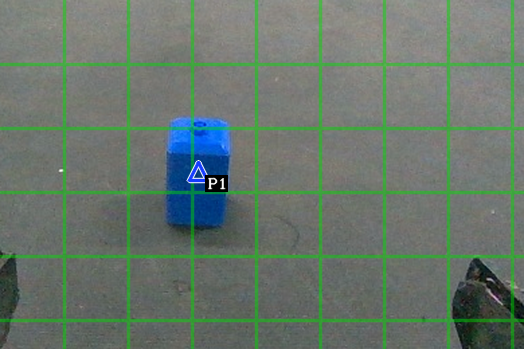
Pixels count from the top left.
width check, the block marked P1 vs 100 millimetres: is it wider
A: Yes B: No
B
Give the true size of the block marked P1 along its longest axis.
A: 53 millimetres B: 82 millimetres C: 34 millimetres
B
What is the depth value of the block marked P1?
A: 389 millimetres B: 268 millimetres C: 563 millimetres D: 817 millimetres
A
